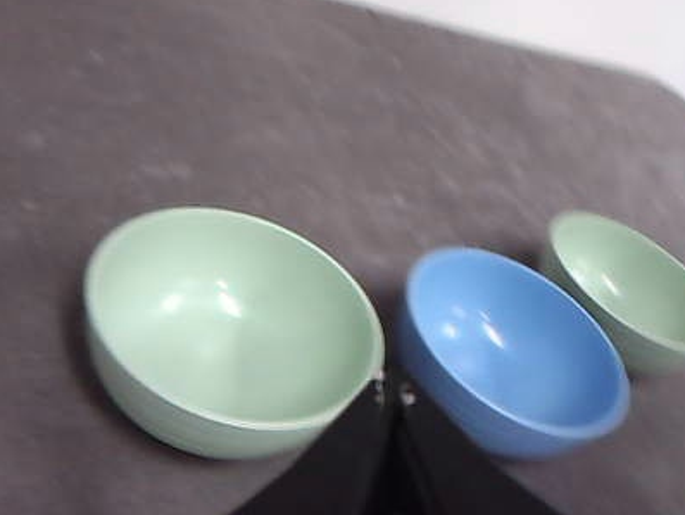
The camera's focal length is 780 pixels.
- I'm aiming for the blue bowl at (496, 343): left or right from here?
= right
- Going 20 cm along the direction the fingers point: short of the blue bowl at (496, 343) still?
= Yes.
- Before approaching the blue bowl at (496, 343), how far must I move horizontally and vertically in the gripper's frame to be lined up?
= 6.5 cm to the right, 16.0 cm down.
